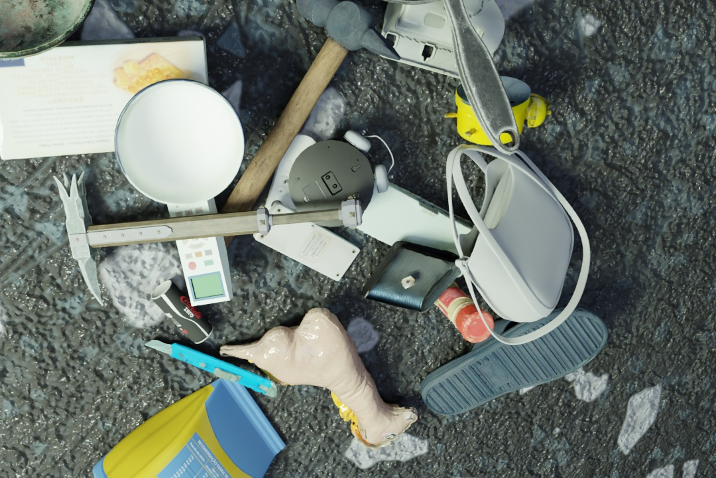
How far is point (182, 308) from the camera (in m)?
0.711
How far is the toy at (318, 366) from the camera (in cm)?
80.7
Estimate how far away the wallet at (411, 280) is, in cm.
76.1
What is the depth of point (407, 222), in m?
0.720
